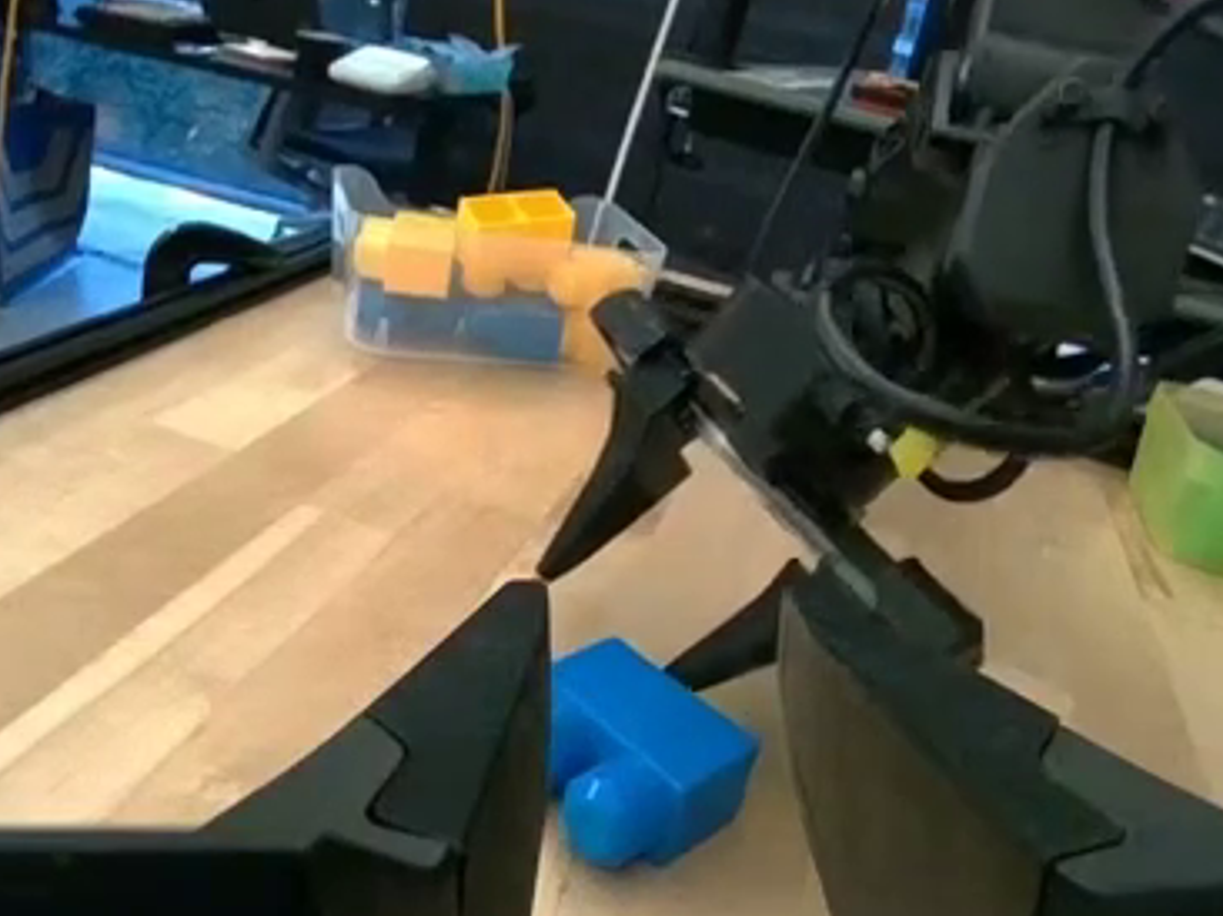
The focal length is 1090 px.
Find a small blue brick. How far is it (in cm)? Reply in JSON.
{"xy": [512, 325], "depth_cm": 65.9}
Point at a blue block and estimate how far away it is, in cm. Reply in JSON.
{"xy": [646, 757], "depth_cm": 30.9}
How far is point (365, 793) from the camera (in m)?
0.06
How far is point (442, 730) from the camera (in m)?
0.07
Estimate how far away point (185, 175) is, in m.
3.50
